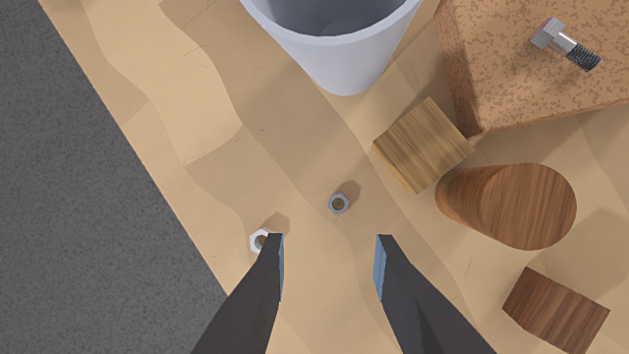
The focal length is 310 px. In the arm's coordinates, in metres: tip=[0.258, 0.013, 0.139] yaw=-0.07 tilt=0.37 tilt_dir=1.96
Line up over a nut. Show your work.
Nut: pixel (332, 206)
Going straight down, the gripper lands at: (339, 231)
Error right in the image ≈ -0.004 m
Error up in the image ≈ 0.018 m
Image right, in the arm's axes = (cos(yaw), sin(yaw)) = (cos(-0.07), sin(-0.07)) = (0.998, -0.070)
Image up, in the arm's axes = (-sin(yaw), cos(yaw)) = (0.070, 0.998)
Move = error right × image right + error up × image up = -0.004 × (0.998, -0.070) + 0.018 × (0.070, 0.998) = (-0.003, 0.018) m
New position = tip + move = (0.258, 0.013) + (-0.003, 0.018) = (0.255, 0.031) m
Distance to move = √((-0.003)² + 0.018²) = 0.018 m
Lined up already (within 0.02 m)? 0.018 < 0.02, so yes
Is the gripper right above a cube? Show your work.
Cube: pixel (422, 147)
Going straight down, the gripper lands at: (339, 231)
Error right in the image ≈ 0.045 m
Error up in the image ≈ 0.054 m
Image right, in the arm's axes = (cos(yaw), sin(yaw)) = (cos(-0.07), sin(-0.07)) = (0.998, -0.070)
Image up, in the arm's axes = (-sin(yaw), cos(yaw)) = (0.070, 0.998)
Move = error right × image right + error up × image up = 0.045 × (0.998, -0.070) + 0.054 × (0.070, 0.998) = (0.049, 0.051) m
New position = tip + move = (0.258, 0.013) + (0.049, 0.051) = (0.307, 0.064) m
Distance to move = √(0.049² + 0.051²) = 0.071 m
Lined up (within 0.02 m)? 0.071 ≥ 0.02, so no
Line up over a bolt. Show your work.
Bolt: pixel (563, 44)
Going straight down, the gripper lands at: (339, 231)
Error right in the image ≈ 0.107 m
Error up in the image ≈ 0.102 m
Image right, in the arm's axes = (cos(yaw), sin(yaw)) = (cos(-0.07), sin(-0.07)) = (0.998, -0.070)
Image up, in the arm's axes = (-sin(yaw), cos(yaw)) = (0.070, 0.998)
Move = error right × image right + error up × image up = 0.107 × (0.998, -0.070) + 0.102 × (0.070, 0.998) = (0.114, 0.094) m
New position = tip + move = (0.258, 0.013) + (0.114, 0.094) = (0.372, 0.107) m
Distance to move = √(0.114² + 0.094²) = 0.148 m
Lined up already (within 0.02 m)? 0.148 ≥ 0.02, so no
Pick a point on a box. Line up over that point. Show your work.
Box: pixel (524, 72)
Going straight down, the gripper lands at: (339, 231)
Error right in the image ≈ 0.095 m
Error up in the image ≈ 0.092 m
Image right, in the arm's axes = (cos(yaw), sin(yaw)) = (cos(-0.07), sin(-0.07)) = (0.998, -0.070)
Image up, in the arm's axes = (-sin(yaw), cos(yaw)) = (0.070, 0.998)
Move = error right × image right + error up × image up = 0.095 × (0.998, -0.070) + 0.092 × (0.070, 0.998) = (0.101, 0.085) m
New position = tip + move = (0.258, 0.013) + (0.101, 0.085) = (0.359, 0.098) m
Distance to move = √(0.101² + 0.085²) = 0.132 m
Lined up already (within 0.02 m)? 0.132 ≥ 0.02, so no
